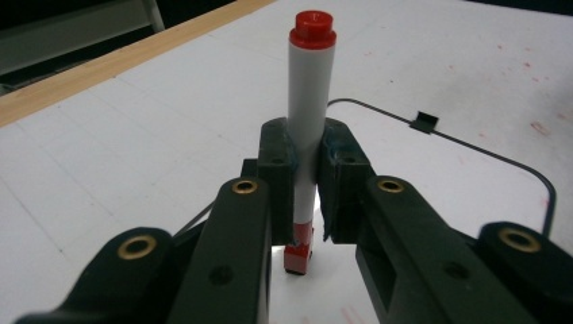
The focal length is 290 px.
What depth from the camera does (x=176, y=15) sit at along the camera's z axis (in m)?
1.507

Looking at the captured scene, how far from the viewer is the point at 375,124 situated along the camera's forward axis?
223 mm

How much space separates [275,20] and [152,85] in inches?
7.27

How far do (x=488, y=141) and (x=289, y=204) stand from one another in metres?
0.197

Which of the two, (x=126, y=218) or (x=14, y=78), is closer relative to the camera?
(x=126, y=218)

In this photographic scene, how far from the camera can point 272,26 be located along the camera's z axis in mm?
362

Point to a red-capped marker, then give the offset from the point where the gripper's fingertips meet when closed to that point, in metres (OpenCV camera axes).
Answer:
[310, 122], offset (0.003, -0.008, -0.015)

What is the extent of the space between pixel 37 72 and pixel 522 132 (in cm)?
166.6

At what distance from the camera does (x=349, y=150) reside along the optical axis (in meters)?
0.090

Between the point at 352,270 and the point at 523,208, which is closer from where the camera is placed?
the point at 352,270

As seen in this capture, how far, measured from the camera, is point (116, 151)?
0.705 feet

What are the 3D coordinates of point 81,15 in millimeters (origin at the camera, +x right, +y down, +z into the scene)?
(-875, -628, 1241)

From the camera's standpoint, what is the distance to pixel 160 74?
11.37 inches

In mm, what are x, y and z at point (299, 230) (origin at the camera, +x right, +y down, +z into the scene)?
(5, 29, 126)

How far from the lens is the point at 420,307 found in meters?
0.052

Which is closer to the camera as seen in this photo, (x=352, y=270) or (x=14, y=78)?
(x=352, y=270)

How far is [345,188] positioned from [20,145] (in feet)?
0.852

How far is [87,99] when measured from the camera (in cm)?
26.3
